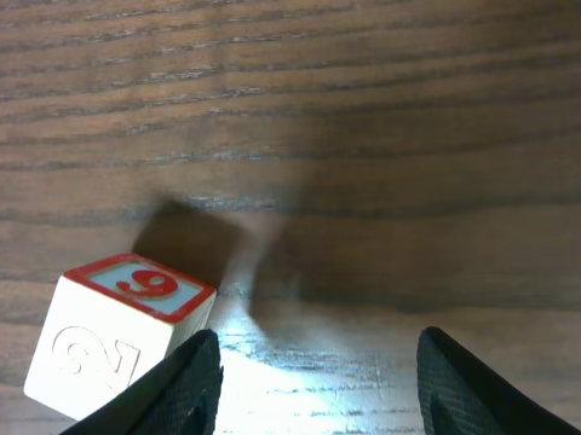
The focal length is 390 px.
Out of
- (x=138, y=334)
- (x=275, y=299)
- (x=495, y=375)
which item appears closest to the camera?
(x=495, y=375)

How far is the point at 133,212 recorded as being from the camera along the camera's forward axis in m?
0.117

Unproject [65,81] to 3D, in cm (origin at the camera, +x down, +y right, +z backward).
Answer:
(-4.0, -6.5, -11.8)

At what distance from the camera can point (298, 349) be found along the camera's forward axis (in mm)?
113

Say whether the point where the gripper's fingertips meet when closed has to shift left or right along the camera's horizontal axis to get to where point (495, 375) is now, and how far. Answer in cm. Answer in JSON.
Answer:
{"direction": "right", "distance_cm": 3.1}

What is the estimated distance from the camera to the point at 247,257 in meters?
0.113

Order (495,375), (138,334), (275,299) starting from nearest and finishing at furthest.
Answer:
(495,375) → (138,334) → (275,299)

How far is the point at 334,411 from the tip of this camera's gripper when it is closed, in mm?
29

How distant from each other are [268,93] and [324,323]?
2.60 inches

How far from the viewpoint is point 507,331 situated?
0.337ft

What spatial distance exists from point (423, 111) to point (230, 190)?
0.186 ft

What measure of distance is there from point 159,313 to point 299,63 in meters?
0.073

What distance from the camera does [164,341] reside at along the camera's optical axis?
0.297 ft

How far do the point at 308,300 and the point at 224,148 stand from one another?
0.049 meters

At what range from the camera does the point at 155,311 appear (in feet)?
0.307

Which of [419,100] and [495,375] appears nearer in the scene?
[495,375]

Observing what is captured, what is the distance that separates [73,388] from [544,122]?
0.439ft

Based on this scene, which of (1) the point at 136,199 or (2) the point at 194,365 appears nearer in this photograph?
(2) the point at 194,365

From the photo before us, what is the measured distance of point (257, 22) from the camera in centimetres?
10.7

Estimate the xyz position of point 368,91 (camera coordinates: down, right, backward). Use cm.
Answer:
(-3.4, 2.1, -10.4)

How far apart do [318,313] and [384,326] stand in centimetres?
1.9

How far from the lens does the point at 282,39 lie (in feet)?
0.349

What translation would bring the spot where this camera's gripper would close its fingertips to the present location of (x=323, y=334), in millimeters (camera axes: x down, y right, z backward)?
(-1, 4, -16)

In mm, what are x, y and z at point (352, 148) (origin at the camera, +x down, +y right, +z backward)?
(-19, 17, -106)

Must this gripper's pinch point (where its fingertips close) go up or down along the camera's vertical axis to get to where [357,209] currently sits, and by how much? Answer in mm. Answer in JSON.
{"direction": "up", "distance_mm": 37}

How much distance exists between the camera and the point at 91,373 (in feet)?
0.310

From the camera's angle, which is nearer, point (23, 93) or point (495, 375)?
point (495, 375)
